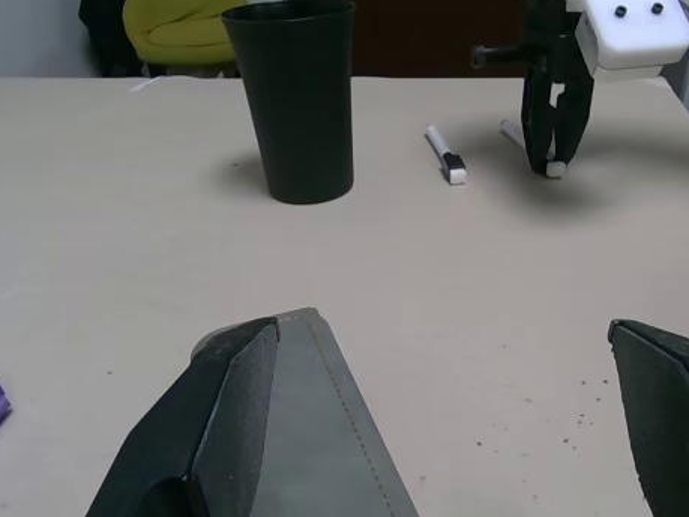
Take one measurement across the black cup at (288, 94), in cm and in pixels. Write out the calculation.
True span ≈ 13.2 cm
Edge pixels: (288, 2), (288, 202)
Span in the image = 202 - 2 = 200 px
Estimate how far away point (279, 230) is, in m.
0.37
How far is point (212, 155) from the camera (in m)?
0.49
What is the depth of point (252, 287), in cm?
31.6
